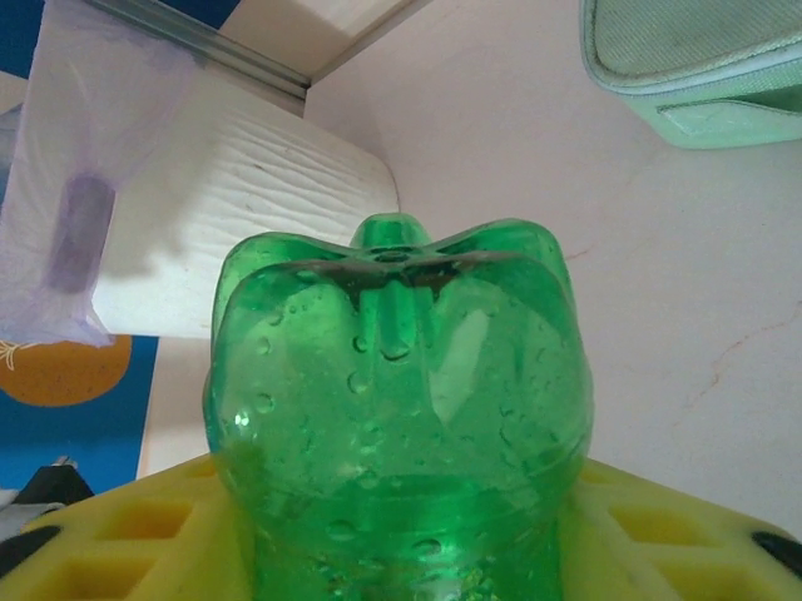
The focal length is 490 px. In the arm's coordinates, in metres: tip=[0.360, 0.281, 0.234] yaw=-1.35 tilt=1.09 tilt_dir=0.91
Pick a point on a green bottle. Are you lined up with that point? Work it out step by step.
Green bottle: pixel (399, 410)
Going straight down, the gripper lands at: (771, 458)
Gap right in the picture ≈ 0.025 m (as if seen from straight overhead; perspective puts the point's pixel left of the landing spot)
Gap up in the picture ≈ 0.011 m
Picture right, in the arm's axes = (cos(yaw), sin(yaw)) = (cos(-1.35), sin(-1.35)) = (0.219, -0.976)
Picture up, in the arm's axes = (-sin(yaw), cos(yaw)) = (0.976, 0.219)
Move = gap right × picture right + gap up × picture up = 0.025 × (0.219, -0.976) + 0.011 × (0.976, 0.219) = (0.016, -0.022) m
Target = tip + move = (0.360, 0.281) + (0.016, -0.022) = (0.376, 0.259) m
Distance to move = √(0.016² + (-0.022)²) = 0.027 m
Lined up (within 0.02 m)? 0.027 ≥ 0.02, so no
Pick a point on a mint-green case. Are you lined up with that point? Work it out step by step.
Mint-green case: pixel (708, 69)
Going straight down, the gripper lands at: (771, 458)
Gap right in the picture ≈ 0.030 m (as if seen from straight overhead; perspective puts the point's pixel left of the landing spot)
Gap up in the picture ≈ 0.146 m
Picture right, in the arm's axes = (cos(yaw), sin(yaw)) = (cos(-1.35), sin(-1.35)) = (0.219, -0.976)
Picture up, in the arm's axes = (-sin(yaw), cos(yaw)) = (0.976, 0.219)
Move = gap right × picture right + gap up × picture up = 0.030 × (0.219, -0.976) + 0.146 × (0.976, 0.219) = (0.149, 0.003) m
Target = tip + move = (0.360, 0.281) + (0.149, 0.003) = (0.509, 0.284) m
Distance to move = √(0.149² + 0.003²) = 0.149 m
Lined up (within 0.02 m)? 0.149 ≥ 0.02, so no
